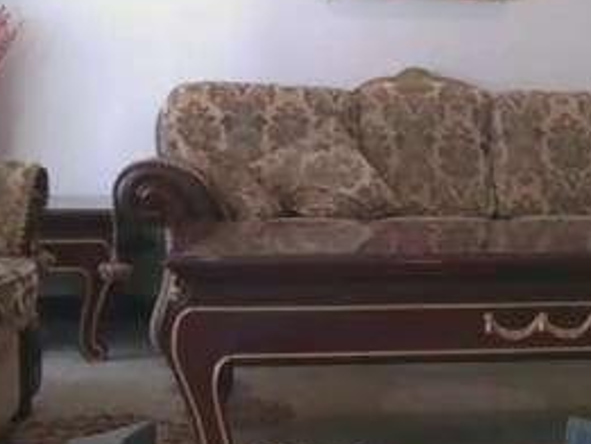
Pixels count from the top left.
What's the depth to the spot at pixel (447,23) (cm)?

373.6 cm

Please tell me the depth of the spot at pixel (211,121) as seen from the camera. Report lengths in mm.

3371 mm

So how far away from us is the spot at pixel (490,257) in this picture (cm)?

167.7 cm

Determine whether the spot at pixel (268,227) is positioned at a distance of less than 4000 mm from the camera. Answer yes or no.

yes

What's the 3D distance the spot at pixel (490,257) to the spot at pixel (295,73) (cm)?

216.3 cm

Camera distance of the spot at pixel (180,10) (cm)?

363.8 cm

